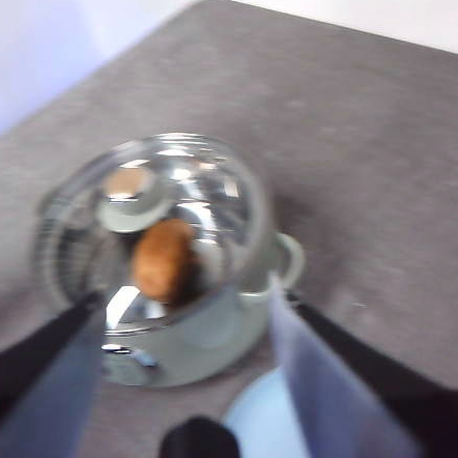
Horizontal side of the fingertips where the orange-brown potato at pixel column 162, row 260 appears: left
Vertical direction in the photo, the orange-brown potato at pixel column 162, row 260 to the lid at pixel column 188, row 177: up.
